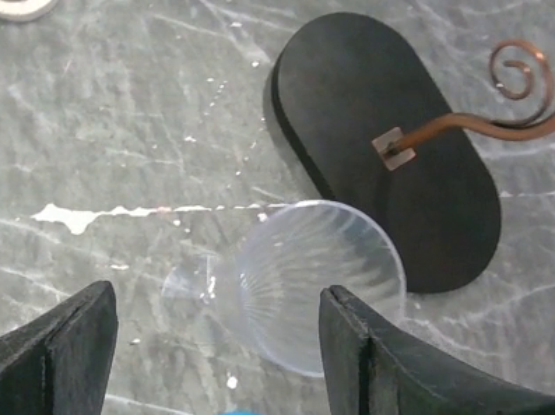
- How far off is pixel (104, 176) from whoever took this picture?
- About 35.6 centimetres.
- How far off is pixel (366, 197) from whoever took this picture?
- About 39.0 centimetres.
- How far off is pixel (355, 341) from whoever took this picture?
- About 10.9 centimetres.
- How far off is pixel (58, 377) from whoever took this picture?
- About 9.2 centimetres.
